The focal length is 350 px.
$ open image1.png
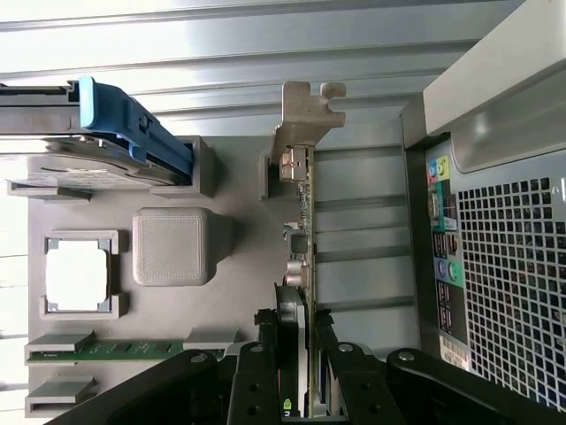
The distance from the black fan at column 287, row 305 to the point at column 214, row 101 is 7.4 inches.
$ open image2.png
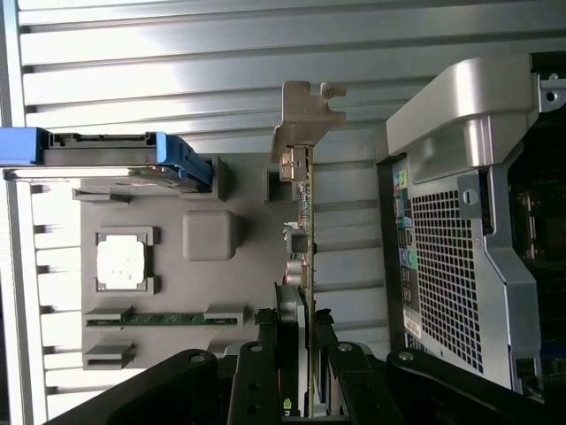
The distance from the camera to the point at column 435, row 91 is 8.0 inches.
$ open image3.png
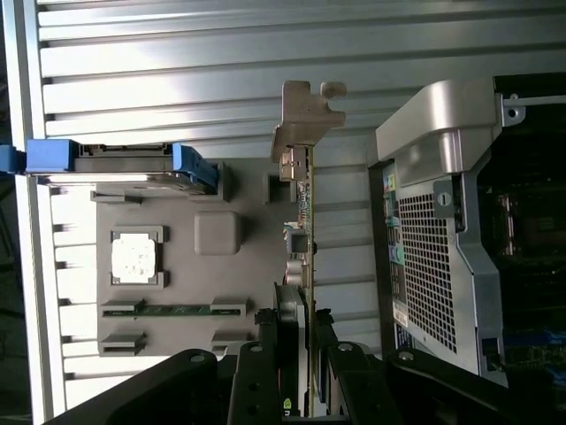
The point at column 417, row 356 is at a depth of 4.1 inches.
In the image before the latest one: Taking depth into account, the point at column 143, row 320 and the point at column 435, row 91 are 11.7 inches apart.
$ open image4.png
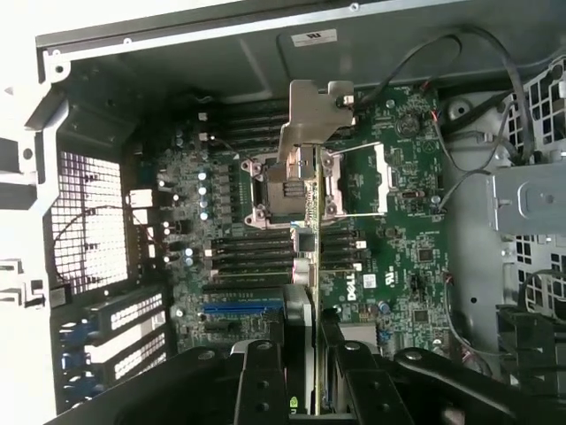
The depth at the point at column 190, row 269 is 14.4 inches.
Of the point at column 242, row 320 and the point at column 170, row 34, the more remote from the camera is the point at column 242, row 320.
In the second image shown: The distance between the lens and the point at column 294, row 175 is 6.3 inches.
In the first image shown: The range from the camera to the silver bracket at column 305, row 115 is 5.1 inches.
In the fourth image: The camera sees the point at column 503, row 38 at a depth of 10.1 inches.
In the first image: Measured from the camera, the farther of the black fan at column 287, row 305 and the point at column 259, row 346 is the black fan at column 287, row 305.
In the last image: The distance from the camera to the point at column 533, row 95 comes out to 11.2 inches.
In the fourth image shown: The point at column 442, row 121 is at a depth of 13.5 inches.
